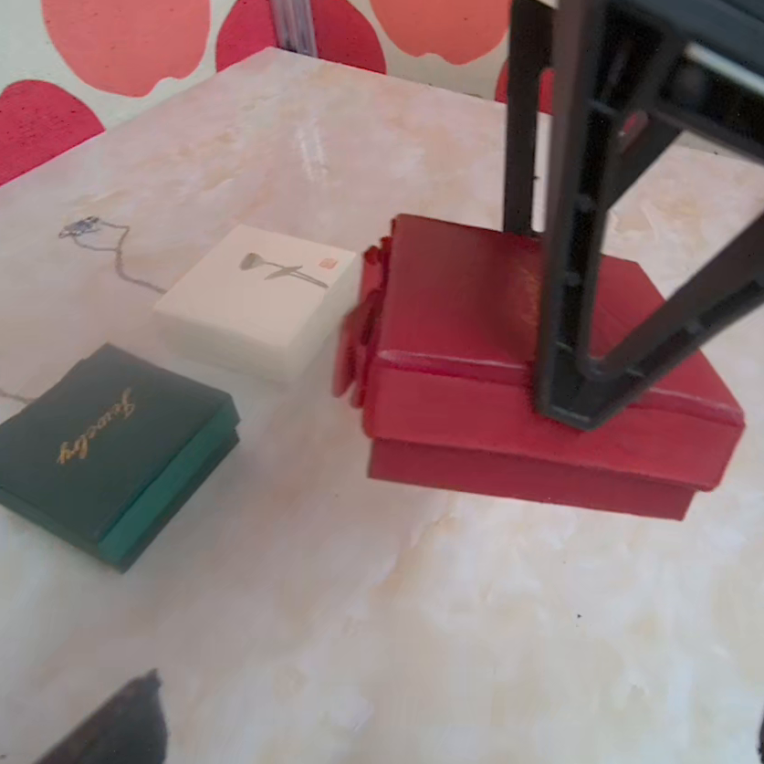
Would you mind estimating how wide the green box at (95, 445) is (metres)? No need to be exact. I'd estimate 0.09 metres.
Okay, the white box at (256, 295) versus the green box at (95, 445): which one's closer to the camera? That would be the green box.
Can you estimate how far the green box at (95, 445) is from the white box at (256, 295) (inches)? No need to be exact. Roughly 5 inches in a straight line.
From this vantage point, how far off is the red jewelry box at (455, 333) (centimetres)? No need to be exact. Depth: 14 centimetres.
